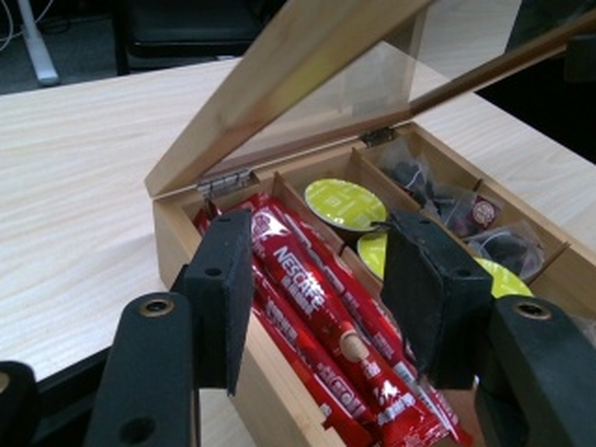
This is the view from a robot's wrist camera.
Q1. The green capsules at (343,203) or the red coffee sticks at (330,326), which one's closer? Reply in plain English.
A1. Of the two, the red coffee sticks at (330,326) and the green capsules at (343,203), the one nearest the camera is the red coffee sticks.

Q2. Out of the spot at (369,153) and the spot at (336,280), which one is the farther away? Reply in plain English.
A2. Between the spot at (336,280) and the spot at (369,153), the one that lies farther from the camera is the spot at (369,153).

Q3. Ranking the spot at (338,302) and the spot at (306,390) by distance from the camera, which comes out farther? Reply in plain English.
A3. Comparing the spot at (306,390) and the spot at (338,302), the more distant object is the spot at (338,302).

